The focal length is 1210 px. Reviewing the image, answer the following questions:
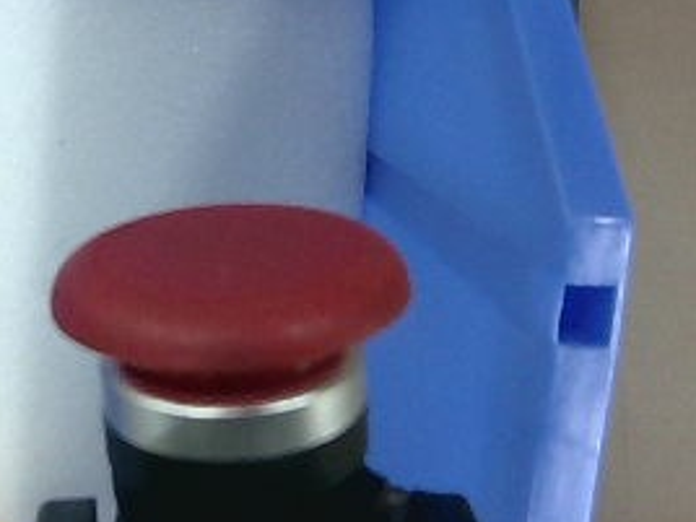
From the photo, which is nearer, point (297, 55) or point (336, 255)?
point (336, 255)

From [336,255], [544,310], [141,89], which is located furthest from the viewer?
[141,89]

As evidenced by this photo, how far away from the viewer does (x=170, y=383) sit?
134 millimetres

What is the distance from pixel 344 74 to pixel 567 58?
0.290 feet

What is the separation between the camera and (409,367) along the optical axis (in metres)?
0.272

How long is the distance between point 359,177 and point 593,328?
4.28 inches

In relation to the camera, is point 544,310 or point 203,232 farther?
point 544,310

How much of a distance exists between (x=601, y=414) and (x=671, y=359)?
17.3 centimetres

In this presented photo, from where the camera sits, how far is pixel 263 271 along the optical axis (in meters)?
0.139

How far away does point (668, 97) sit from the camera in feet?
1.150

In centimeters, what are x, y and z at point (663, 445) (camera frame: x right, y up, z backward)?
(9.1, -5.3, -38.0)

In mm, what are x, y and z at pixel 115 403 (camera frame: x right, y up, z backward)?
(-26, -16, -137)

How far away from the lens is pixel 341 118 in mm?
297

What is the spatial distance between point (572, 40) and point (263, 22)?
0.093 meters

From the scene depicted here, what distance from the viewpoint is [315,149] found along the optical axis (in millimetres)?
297

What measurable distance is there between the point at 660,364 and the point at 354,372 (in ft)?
0.818

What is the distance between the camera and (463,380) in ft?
0.791

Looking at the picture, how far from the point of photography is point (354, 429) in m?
0.140

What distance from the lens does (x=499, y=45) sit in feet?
0.731

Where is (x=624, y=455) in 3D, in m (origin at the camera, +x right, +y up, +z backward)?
(0.080, -0.056, -0.378)

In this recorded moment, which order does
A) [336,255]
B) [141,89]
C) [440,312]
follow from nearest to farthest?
[336,255] → [440,312] → [141,89]

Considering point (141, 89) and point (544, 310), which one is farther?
point (141, 89)
